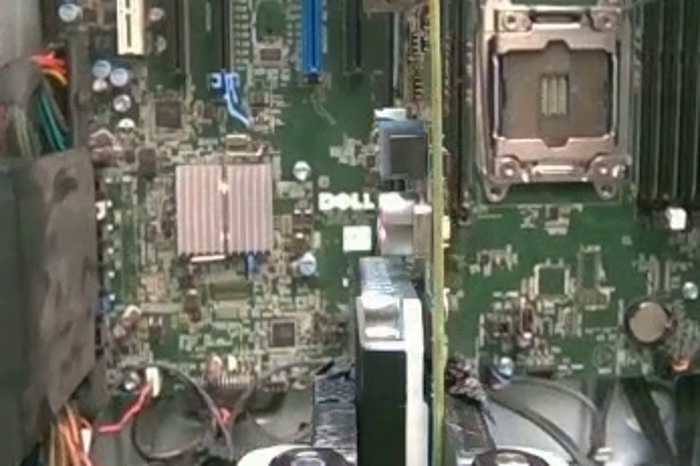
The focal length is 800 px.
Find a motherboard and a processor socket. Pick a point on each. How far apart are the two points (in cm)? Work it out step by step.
Motherboard: at (235, 73), depth ≈ 36.7 cm
Processor socket: at (553, 113), depth ≈ 38.2 cm
Offset across the image ≈ 15.2 cm
Depth offset = 38.2 − 36.7 = 1.5 cm
Distance = √(offset across the image² + depth offset²) = √(15.2² + 1.5²) = 15.3 cm
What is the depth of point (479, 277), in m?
0.389
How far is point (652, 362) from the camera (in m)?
0.403
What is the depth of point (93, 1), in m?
0.359
